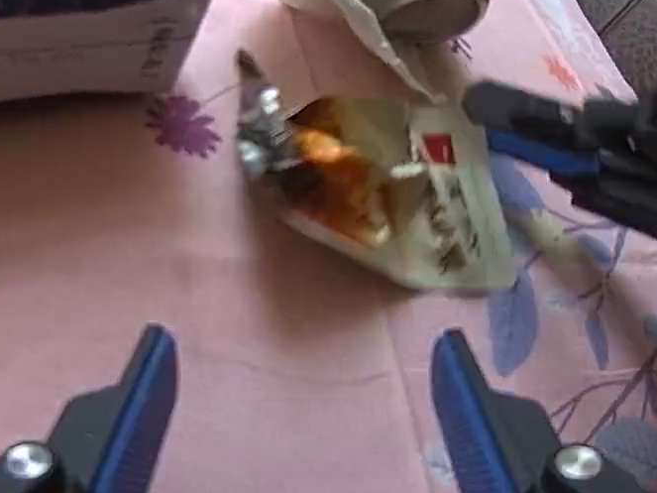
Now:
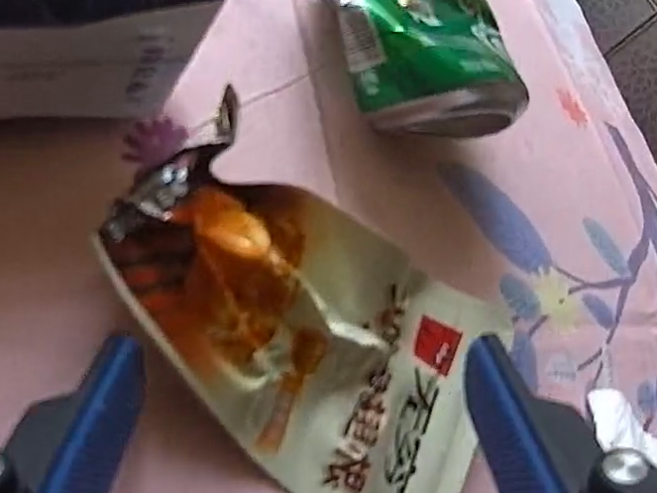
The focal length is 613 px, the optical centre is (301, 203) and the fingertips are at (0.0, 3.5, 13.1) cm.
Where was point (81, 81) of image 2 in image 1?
[106, 60]
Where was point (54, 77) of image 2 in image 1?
[85, 57]
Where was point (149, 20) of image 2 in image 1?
[158, 6]
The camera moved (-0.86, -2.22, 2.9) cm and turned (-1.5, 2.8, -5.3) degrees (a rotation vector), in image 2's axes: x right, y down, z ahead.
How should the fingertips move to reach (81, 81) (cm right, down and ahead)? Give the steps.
Match in image 1: (106, 60)
Lens distortion: large, but it mostly cancels out here
Corrected for the turn = (106, 60) rotated by (1.5, -2.8, 5.3) degrees = (86, 21)
Disparity in y = 21 - 81 = -60 px
Pixels from centre = 21 - 203 = -182 px
Depth = (focal length · move down - pixels from centre · move ahead) / disparity = (613 · (-2.22) - (-182) · 2.9) / (-60) = (-1360.86 - (-527.8)) / (-60) = -833.06 / (-60) = 13.9 cm
Right of the camera ≈ -5.3 cm
Down from the camera ≈ -2.9 cm
Offset = (right, down, depth) - fingertips = (-5.3, -2.9, 13.9) - (0.0, 3.5, 13.1) = (-5.3, -6.4, 0.8) cm
Is that point where the fingertips would close? no
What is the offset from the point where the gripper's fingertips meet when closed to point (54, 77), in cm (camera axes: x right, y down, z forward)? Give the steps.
Match in image 1: (85, 57)
Lens distortion: large, but it mostly cancels out here
Corrected for the turn = (85, 57) rotated by (1.5, -2.8, 5.3) degrees = (65, 16)
Disparity in y = 16 - 77 = -61 px
Pixels from centre = 16 - 203 = -187 px
Depth = (focal length · move down - pixels from centre · move ahead) / disparity = (613 · (-2.22) - (-187) · 2.9) / (-61) = (-1360.86 - (-542.3)) / (-61) = -818.56 / (-61) = 13.4 cm
Right of the camera ≈ -5.8 cm
Down from the camera ≈ -3.0 cm
Offset = (right, down, depth) - fingertips = (-5.8, -3.0, 13.4) - (0.0, 3.5, 13.1) = (-5.8, -6.5, 0.3) cm
Is that point where the fingertips would close? no
